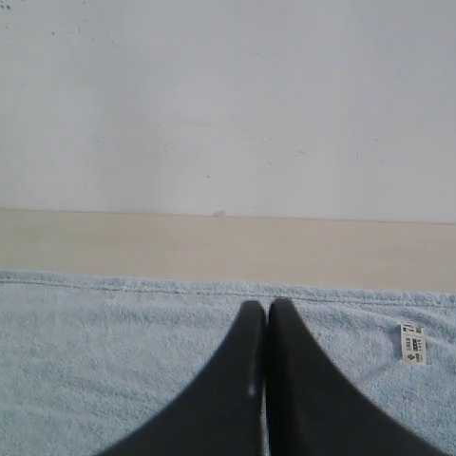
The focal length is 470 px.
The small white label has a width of 21 mm.
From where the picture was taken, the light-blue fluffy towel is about 425 mm away.
